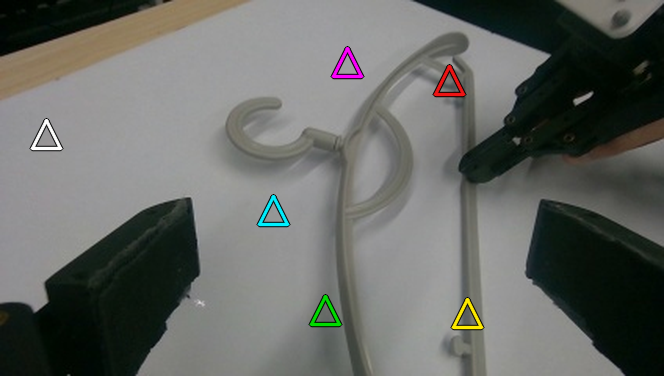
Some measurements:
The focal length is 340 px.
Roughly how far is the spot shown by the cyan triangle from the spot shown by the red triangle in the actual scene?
approx. 24.2 cm
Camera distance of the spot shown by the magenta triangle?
approx. 35.3 cm
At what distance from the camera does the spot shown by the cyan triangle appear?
approx. 22.7 cm
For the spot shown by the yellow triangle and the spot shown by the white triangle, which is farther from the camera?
the spot shown by the white triangle
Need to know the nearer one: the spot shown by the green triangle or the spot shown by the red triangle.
the spot shown by the green triangle
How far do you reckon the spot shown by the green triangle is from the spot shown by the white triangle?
approx. 23.5 cm
